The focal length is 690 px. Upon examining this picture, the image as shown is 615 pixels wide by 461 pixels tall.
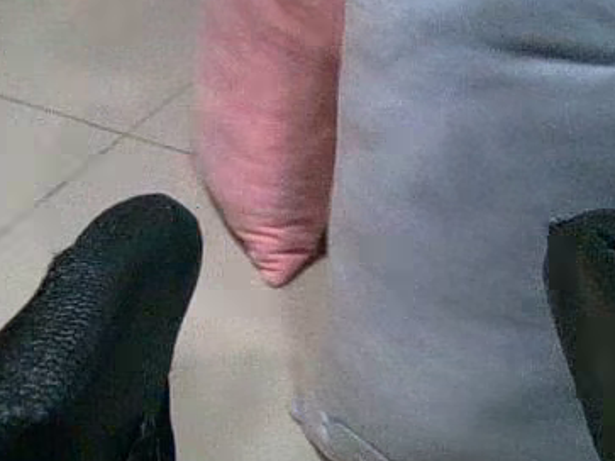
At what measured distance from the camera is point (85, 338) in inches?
2.67

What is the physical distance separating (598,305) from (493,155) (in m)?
0.225

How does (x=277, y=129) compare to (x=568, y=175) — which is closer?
(x=568, y=175)

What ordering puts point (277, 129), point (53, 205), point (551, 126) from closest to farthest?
point (551, 126), point (277, 129), point (53, 205)

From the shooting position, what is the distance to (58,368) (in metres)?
0.066

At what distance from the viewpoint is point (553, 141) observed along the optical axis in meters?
0.281

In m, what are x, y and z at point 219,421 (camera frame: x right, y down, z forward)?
(-0.069, 0.150, 0.561)

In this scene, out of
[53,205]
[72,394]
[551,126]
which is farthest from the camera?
[53,205]

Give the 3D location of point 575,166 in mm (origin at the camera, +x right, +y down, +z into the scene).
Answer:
(111, -26, 282)

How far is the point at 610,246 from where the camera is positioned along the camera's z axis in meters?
0.078

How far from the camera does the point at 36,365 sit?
0.065 metres

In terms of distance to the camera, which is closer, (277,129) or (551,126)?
(551,126)

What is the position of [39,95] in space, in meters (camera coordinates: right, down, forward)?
(-0.371, -0.188, 0.951)

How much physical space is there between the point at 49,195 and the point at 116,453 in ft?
2.523

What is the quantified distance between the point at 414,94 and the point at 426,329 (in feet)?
0.423

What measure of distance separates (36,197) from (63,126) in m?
0.139

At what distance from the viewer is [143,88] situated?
36.98 inches

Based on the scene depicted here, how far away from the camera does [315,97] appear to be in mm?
556

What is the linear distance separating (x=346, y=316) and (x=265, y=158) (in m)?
0.228

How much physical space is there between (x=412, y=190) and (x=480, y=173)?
0.121 ft

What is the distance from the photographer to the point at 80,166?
82.4cm

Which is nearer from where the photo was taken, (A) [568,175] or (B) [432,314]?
(A) [568,175]

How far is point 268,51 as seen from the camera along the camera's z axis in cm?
55.1
